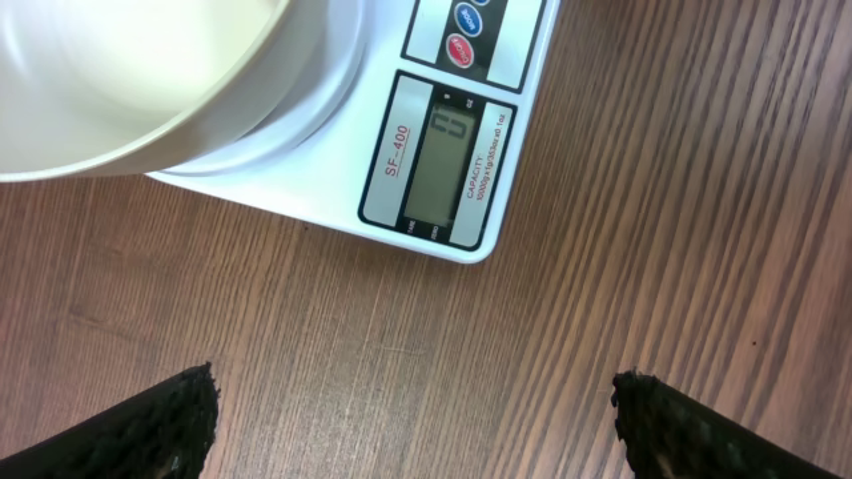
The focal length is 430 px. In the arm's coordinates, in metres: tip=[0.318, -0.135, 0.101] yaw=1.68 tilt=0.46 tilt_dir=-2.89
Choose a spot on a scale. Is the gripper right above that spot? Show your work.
Scale: pixel (380, 157)
Spot straight below the gripper: (441, 311)
Gap right in the picture ≈ -0.027 m
Gap up in the picture ≈ 0.069 m
Picture right, in the arm's axes = (cos(yaw), sin(yaw)) = (cos(1.68), sin(1.68)) = (-0.109, 0.994)
Picture up, in the arm's axes = (-sin(yaw), cos(yaw)) = (-0.994, -0.109)
Move = gap right × picture right + gap up × picture up = -0.027 × (-0.109, 0.994) + 0.069 × (-0.994, -0.109) = (-0.066, -0.034) m
Target = tip + move = (0.318, -0.135) + (-0.066, -0.034) = (0.252, -0.169) m
Distance to move = √((-0.066)² + (-0.034)²) = 0.074 m
Lined up (within 0.02 m)? 0.074 ≥ 0.02, so no
